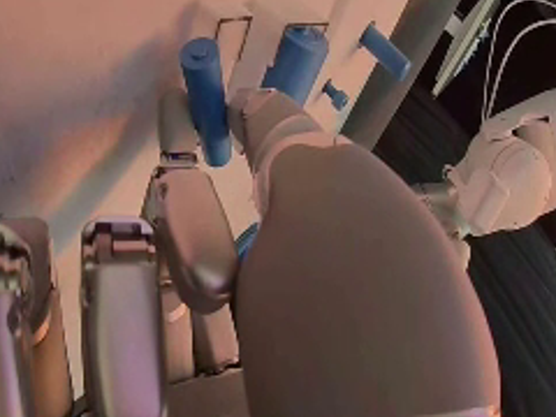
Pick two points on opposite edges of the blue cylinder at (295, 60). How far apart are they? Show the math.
Physical size ≈ 2.2 cm
Edge pixels: (276, 51), (318, 71)
Apparent size = √((318 − 276)² + (71 − 51)²) = 47 px
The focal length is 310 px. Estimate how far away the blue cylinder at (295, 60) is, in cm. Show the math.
Depth = focal length × physical size / apparent size = 310 × 2.2 / 47 = 14.5 cm
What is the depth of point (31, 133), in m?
0.09
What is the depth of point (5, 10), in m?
0.07
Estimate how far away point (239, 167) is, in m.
0.23
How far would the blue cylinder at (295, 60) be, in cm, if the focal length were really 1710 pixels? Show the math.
Depth = focal length × physical size / apparent size = 1710 × 2.2 / 47 = 80.0 cm
